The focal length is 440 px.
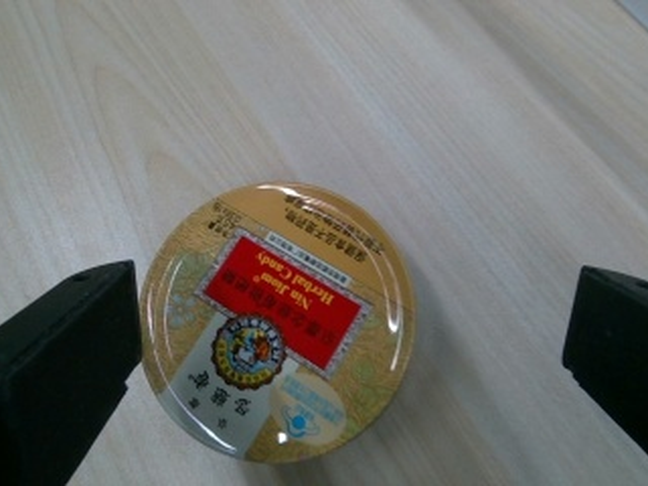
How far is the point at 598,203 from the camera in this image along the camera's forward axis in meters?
0.14

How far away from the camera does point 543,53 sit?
0.16 metres

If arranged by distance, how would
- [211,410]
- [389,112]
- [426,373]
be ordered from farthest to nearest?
1. [389,112]
2. [426,373]
3. [211,410]

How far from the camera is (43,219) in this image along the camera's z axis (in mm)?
141

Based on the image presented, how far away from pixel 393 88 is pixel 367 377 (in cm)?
9.9

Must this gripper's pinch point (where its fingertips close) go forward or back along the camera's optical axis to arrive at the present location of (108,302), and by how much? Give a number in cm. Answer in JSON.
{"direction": "back", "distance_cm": 3.9}

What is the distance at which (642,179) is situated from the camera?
142 millimetres

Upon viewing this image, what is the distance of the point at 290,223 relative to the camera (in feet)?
0.38

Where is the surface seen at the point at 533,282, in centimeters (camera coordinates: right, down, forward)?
(6.2, 1.2, 13.4)

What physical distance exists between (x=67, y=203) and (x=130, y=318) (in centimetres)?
8.3

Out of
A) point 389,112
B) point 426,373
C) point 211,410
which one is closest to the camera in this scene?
point 211,410

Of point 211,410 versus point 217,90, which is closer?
point 211,410

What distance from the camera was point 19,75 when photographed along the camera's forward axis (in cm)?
15.7

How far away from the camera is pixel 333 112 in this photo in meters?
0.15

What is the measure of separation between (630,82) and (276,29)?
0.12 metres

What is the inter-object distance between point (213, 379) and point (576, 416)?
0.10 m

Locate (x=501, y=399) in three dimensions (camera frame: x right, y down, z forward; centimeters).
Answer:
(4.9, 4.4, 12.5)

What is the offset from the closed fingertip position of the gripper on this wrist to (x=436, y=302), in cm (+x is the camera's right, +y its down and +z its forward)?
(2.9, 1.1, 2.0)

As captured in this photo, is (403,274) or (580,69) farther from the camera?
(580,69)

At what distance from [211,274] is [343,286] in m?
0.03

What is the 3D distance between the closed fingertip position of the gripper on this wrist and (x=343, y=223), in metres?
0.01

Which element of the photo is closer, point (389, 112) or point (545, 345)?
point (545, 345)

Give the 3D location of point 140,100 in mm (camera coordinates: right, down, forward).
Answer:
(-65, -51, 153)

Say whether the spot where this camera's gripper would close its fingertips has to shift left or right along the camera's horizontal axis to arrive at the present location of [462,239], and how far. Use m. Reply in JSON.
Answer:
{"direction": "right", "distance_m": 0.038}

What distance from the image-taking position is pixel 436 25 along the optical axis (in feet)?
0.52

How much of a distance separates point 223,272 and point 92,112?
88 millimetres

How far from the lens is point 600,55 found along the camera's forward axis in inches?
6.11
